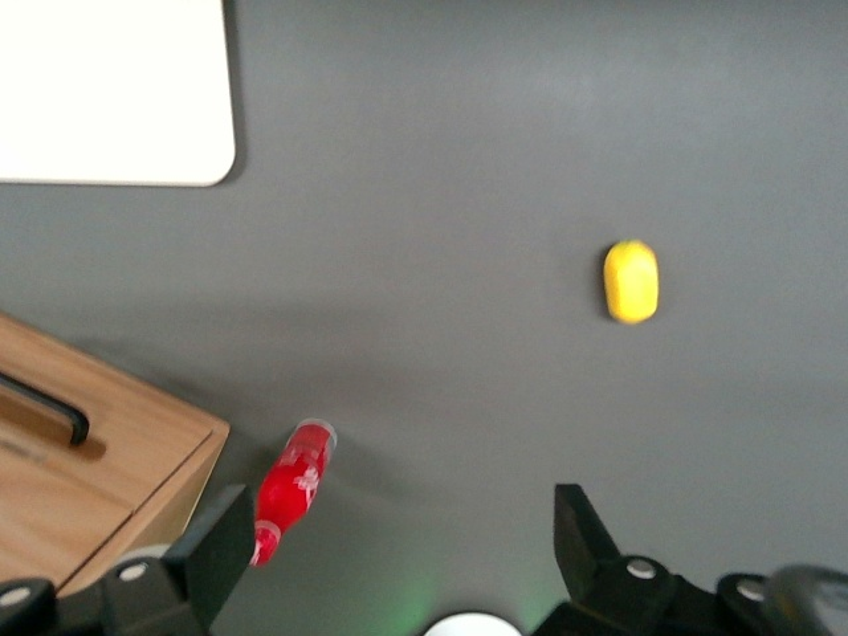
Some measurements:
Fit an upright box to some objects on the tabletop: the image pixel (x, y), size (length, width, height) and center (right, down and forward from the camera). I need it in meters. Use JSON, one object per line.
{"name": "yellow object", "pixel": [631, 272], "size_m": [0.080, 0.047, 0.047], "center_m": [0.201, -0.038, 0.506]}

